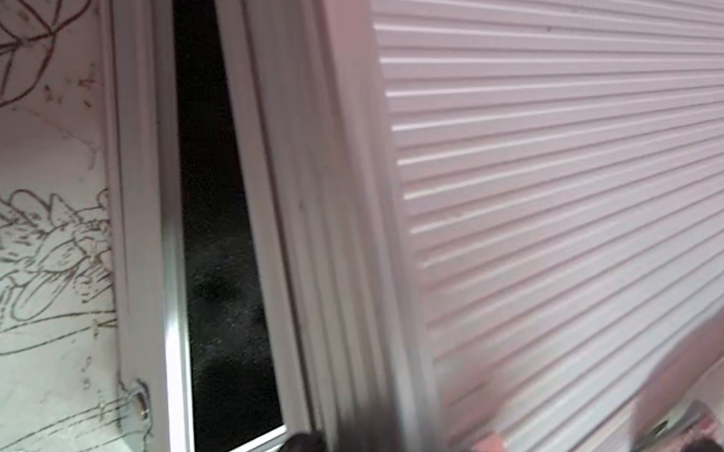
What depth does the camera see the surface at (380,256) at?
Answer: 9.0 centimetres
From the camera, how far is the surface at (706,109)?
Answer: 16.2 centimetres
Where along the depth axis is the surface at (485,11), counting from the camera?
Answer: 10.6 centimetres
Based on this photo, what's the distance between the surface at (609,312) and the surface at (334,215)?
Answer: 6.5 centimetres
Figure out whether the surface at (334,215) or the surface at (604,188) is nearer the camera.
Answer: the surface at (334,215)
